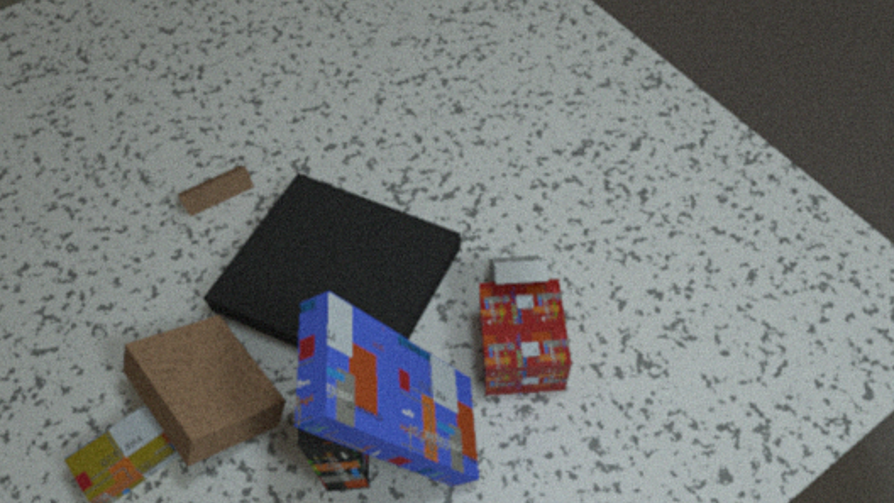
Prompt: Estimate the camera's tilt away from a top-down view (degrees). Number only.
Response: 35

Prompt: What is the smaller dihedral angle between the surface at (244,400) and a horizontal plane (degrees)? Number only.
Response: 27

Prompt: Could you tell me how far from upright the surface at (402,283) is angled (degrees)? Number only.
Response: 90

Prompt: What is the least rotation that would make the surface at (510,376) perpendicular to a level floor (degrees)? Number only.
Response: 1

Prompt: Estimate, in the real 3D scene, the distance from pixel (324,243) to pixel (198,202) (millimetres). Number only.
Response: 164

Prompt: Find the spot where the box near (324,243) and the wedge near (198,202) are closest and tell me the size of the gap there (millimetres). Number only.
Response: 52

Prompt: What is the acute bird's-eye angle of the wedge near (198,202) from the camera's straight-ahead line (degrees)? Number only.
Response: 61

